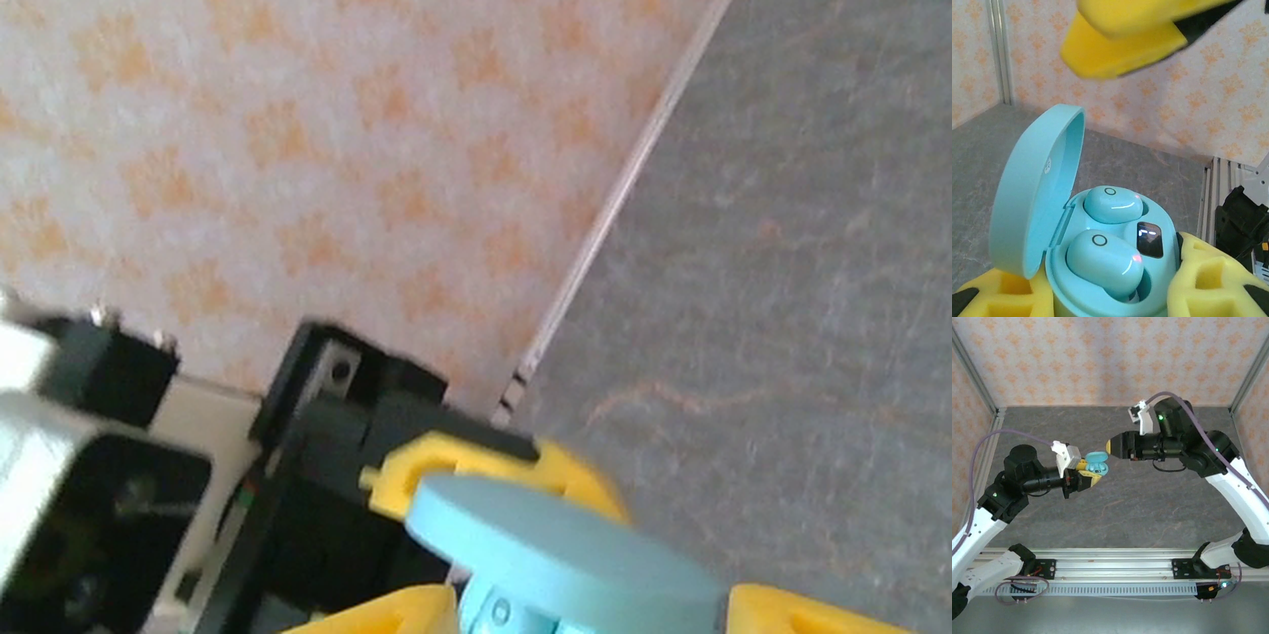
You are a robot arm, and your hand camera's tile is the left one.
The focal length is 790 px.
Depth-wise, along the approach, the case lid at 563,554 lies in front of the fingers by 26 mm.
